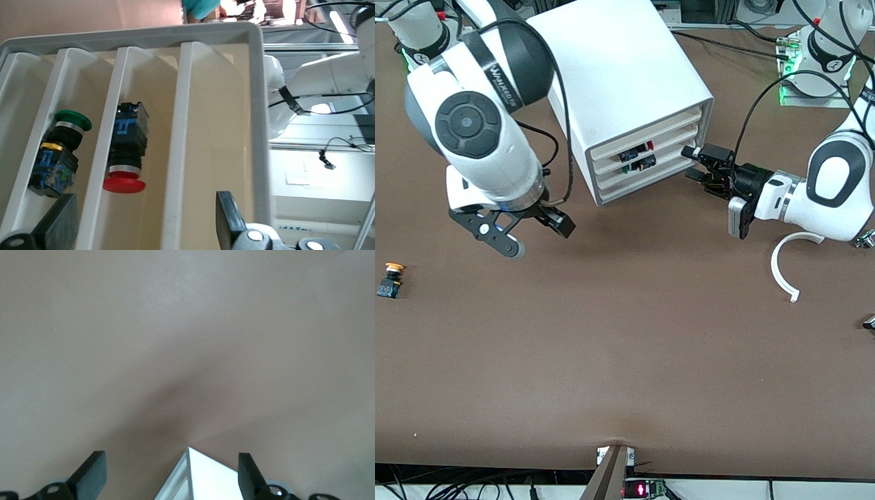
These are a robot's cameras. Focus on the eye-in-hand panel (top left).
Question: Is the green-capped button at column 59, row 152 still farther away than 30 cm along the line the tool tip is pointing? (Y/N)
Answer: N

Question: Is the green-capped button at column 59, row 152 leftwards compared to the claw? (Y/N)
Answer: Y

